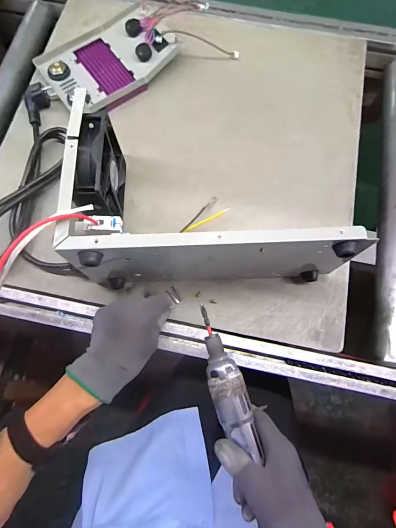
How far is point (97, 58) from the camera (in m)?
0.547
